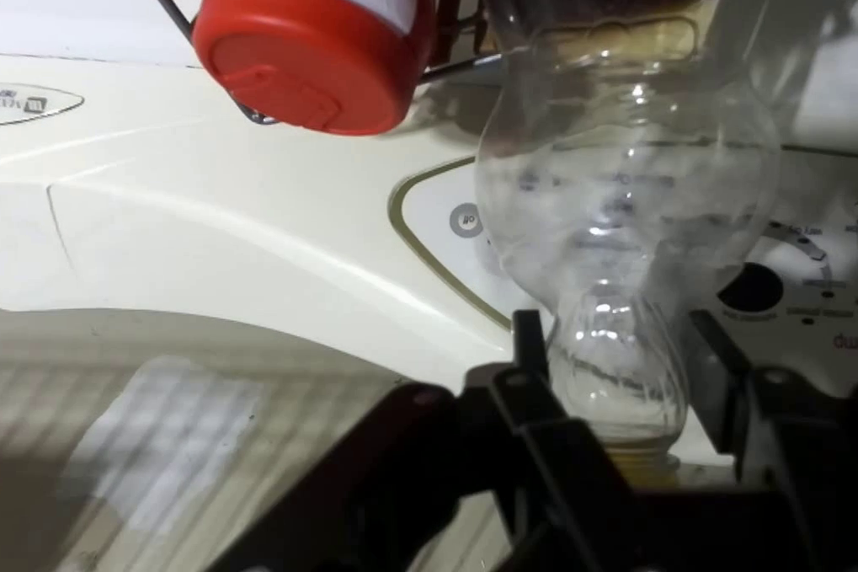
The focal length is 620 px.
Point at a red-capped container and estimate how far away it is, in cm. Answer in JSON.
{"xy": [314, 34], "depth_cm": 16.3}
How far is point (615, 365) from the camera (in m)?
0.158
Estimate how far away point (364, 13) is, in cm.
16.9
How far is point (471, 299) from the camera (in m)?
0.308
